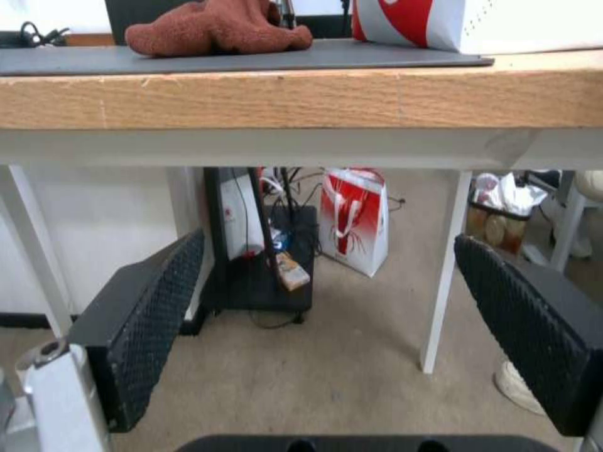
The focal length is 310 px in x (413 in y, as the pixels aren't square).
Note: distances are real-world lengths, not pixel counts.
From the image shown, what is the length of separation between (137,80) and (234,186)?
106.6cm

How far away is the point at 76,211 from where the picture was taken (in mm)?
1023

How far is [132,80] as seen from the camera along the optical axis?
171mm

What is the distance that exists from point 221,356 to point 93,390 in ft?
3.592

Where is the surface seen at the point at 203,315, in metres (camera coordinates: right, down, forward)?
(-0.394, 0.260, 1.209)

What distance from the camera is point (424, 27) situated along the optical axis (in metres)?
0.258

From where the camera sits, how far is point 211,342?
44.70 inches

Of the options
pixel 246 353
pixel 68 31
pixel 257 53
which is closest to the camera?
pixel 257 53

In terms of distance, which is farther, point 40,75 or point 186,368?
point 186,368

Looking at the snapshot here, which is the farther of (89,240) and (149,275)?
(89,240)

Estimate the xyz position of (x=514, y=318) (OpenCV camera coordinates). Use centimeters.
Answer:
(6.4, 2.1, 9.2)

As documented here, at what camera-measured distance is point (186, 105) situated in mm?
173

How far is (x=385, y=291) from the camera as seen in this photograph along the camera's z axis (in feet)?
4.341

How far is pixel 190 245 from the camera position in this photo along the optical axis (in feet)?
0.351

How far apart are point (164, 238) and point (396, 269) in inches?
39.48

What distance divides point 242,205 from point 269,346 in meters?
0.437

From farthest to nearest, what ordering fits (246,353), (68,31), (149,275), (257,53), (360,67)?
(246,353) > (68,31) > (257,53) > (360,67) > (149,275)

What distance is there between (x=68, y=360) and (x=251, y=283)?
120.9 cm

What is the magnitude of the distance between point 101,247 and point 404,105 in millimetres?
1193

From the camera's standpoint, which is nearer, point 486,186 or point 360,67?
point 360,67

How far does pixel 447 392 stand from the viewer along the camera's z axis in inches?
37.96

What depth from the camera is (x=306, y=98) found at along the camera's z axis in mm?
167

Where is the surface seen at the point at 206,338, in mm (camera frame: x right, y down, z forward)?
(-366, 312, 1152)
